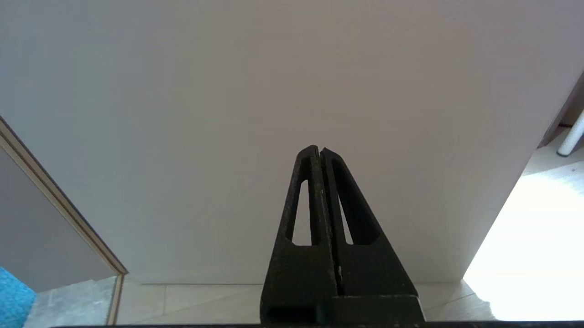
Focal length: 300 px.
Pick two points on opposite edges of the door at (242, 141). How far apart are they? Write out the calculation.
Physical size ≈ 90.6 cm
Opposite edges: (24, 141), (538, 141)
Apparent size = 538 - 24 = 514 px
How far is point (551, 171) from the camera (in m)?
1.112
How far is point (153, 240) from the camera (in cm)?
75.0
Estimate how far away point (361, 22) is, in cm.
38.1
